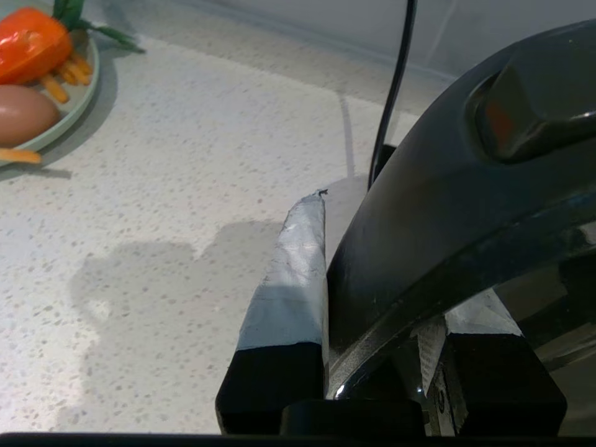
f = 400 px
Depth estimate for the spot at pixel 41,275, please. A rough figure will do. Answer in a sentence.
The photo places the spot at pixel 41,275 at a depth of 280 millimetres.

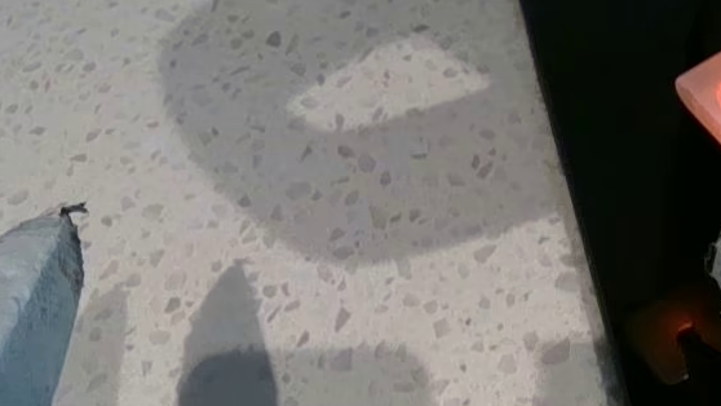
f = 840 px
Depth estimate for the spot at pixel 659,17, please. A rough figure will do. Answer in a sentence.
The photo places the spot at pixel 659,17 at a depth of 183 millimetres.

